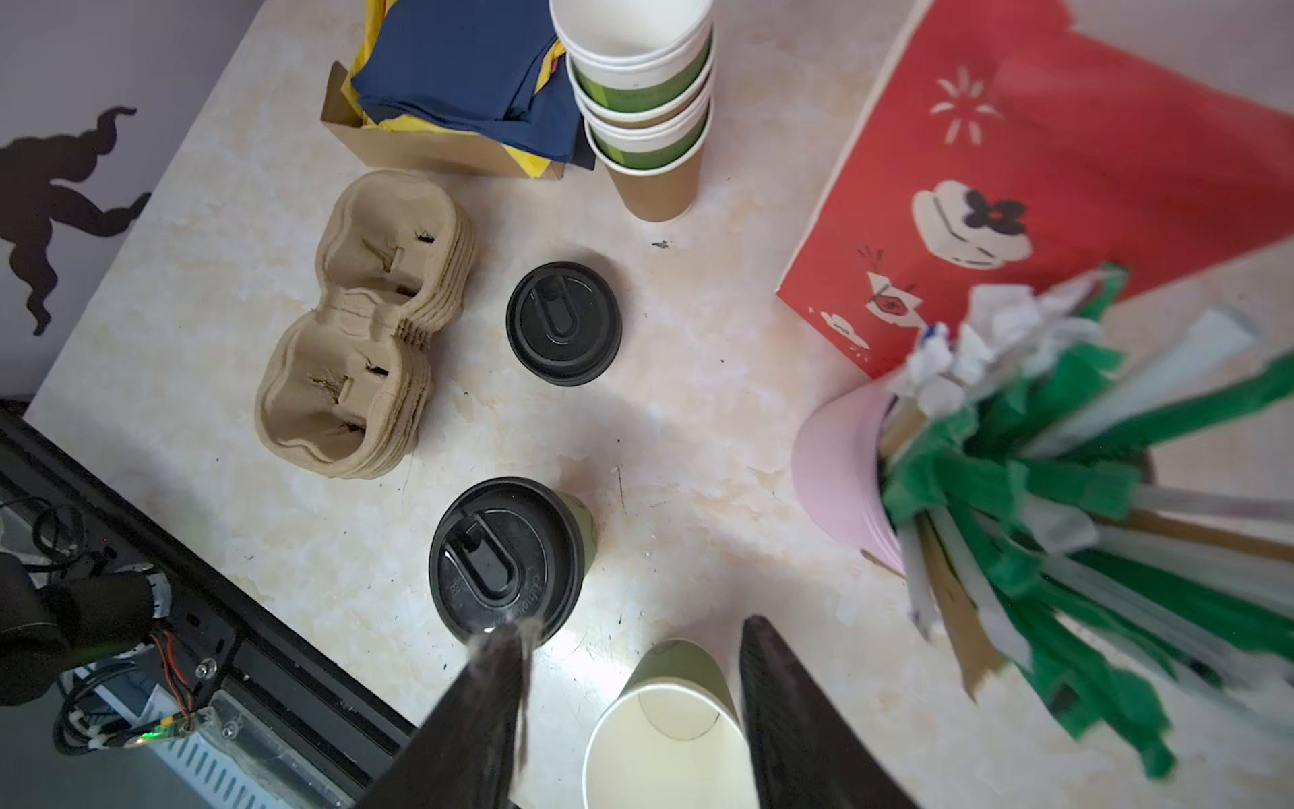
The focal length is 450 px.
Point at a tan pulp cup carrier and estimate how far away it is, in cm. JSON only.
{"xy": [348, 385], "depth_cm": 36.4}
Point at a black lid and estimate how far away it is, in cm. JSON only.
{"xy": [563, 313], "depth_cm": 34.2}
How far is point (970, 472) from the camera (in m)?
0.131
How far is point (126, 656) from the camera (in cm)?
39.2
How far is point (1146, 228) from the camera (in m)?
0.122
